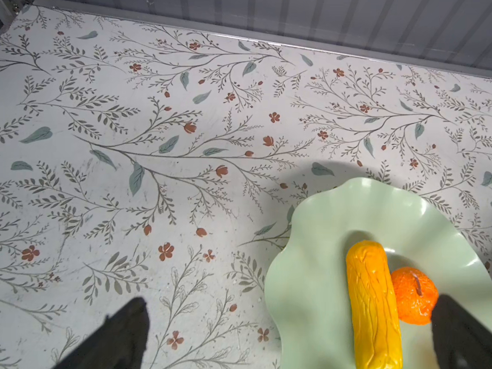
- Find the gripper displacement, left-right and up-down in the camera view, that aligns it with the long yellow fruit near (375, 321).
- 3.3 inches right, then 6.8 inches down
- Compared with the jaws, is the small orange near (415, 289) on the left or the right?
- Right
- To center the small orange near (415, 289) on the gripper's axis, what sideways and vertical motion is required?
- 5.1 inches right, then 6.3 inches down
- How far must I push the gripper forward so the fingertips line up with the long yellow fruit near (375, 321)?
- 4.5 inches
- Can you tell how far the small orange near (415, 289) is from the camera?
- 11.4 inches
